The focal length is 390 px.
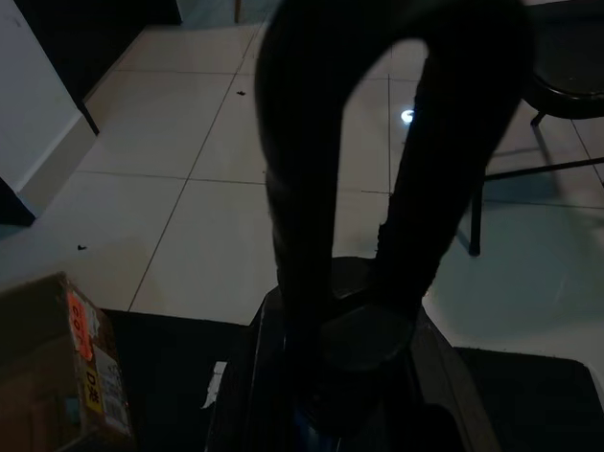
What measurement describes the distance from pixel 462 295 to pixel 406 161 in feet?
2.758

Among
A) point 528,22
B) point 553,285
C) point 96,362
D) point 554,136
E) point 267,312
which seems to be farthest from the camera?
point 554,136

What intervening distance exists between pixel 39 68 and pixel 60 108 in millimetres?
108

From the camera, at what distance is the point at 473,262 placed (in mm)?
867

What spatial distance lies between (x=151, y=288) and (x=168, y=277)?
0.042 metres

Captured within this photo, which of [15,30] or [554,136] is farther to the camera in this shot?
[554,136]

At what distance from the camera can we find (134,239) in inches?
37.06

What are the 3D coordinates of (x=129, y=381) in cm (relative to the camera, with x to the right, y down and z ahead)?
(-32.5, 29.4, 73.7)

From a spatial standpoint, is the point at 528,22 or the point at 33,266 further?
the point at 33,266

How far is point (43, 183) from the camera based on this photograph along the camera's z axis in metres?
1.003

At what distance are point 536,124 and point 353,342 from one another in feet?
4.352

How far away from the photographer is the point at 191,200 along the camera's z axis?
1016mm

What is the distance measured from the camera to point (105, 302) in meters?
0.842

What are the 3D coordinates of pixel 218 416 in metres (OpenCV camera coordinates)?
(-0.014, 0.031, 0.064)

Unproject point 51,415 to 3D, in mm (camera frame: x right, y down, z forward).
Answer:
(-440, 332, 687)

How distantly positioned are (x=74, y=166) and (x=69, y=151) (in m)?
0.042

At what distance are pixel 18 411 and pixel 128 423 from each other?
21.0cm

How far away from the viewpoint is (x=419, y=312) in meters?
0.081

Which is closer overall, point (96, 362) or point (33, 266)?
point (96, 362)

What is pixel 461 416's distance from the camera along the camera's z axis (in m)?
0.063

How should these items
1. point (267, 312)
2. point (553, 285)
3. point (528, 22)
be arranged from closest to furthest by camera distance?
point (528, 22)
point (267, 312)
point (553, 285)

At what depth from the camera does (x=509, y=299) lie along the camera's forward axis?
2.674ft

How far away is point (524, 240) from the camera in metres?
0.895
